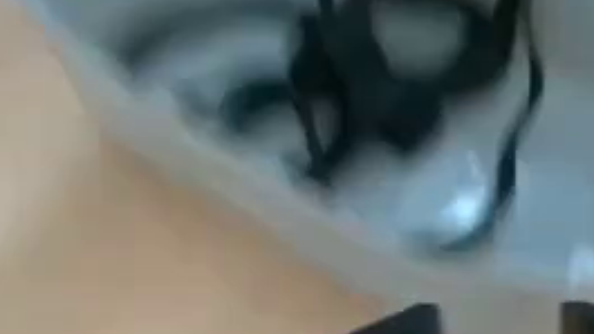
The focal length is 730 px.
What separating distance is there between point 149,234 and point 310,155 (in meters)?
0.059

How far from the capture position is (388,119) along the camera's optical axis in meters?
0.251

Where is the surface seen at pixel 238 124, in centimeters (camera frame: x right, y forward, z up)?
(-1.9, 25.8, 1.4)

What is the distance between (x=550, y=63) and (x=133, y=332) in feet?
0.581

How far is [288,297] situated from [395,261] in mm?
60

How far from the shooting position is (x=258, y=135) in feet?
0.847

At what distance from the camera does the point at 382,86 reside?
0.808ft

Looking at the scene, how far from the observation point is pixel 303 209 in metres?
0.197

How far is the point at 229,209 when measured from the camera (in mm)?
245

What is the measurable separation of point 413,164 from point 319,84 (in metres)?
0.043

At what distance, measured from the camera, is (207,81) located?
26.9 cm

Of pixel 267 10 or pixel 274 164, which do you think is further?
pixel 267 10

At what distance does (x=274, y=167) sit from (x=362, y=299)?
0.182 ft

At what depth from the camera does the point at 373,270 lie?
0.662 feet

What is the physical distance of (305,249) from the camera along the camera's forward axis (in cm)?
23.0

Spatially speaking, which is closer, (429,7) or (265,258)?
(265,258)

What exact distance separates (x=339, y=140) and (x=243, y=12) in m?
0.065

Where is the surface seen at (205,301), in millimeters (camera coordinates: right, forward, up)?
(-28, 234, -42)

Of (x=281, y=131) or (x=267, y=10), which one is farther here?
(x=267, y=10)

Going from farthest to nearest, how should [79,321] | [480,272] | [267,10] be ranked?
[267,10]
[79,321]
[480,272]

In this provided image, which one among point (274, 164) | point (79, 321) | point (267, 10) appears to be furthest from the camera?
point (267, 10)

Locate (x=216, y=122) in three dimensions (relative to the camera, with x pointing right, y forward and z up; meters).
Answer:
(-0.026, 0.259, 0.015)

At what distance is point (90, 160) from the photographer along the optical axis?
0.859 ft
